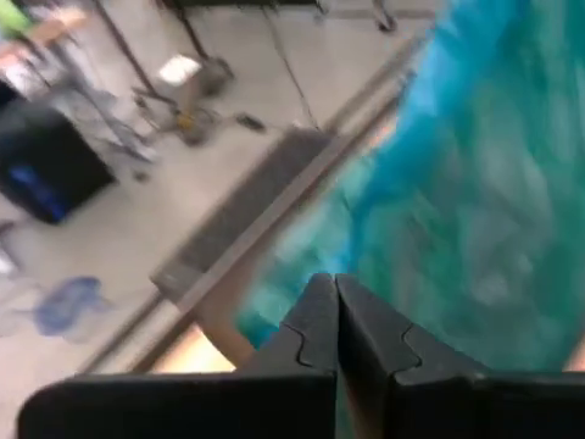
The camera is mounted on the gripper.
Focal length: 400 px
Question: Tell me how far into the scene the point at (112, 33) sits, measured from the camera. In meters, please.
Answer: That's 2.7 m.

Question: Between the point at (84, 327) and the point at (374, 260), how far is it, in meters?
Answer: It's about 1.9 m.

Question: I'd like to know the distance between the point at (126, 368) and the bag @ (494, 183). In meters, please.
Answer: My estimate is 1.6 m.

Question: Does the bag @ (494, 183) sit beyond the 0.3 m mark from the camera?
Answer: No.

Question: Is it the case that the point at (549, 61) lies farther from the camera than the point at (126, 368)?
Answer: No.

